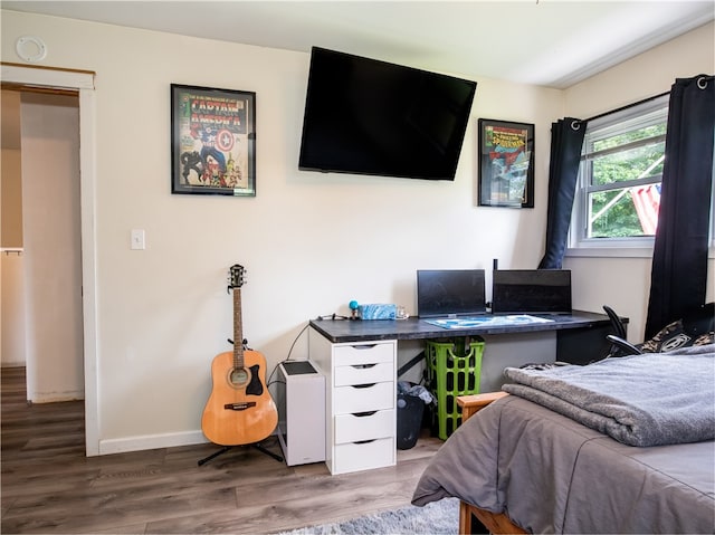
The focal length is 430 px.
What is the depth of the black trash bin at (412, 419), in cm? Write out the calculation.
Opposite edges: (409, 394), (406, 450)
Actual size ≈ 33.0 cm
Size in pixels = √((409 − 406)² + (450 − 394)²) = 56 px
Depth = focal length × actual size ÷ size in pixels = 430 × 33.0 ÷ 56 = 253.4 cm
